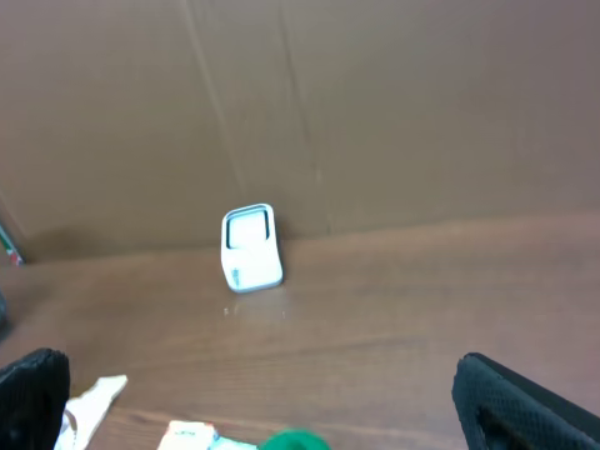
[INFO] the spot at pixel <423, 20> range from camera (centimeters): 53.5
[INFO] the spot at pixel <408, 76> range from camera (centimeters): 57.2
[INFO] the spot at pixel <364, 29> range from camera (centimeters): 55.4
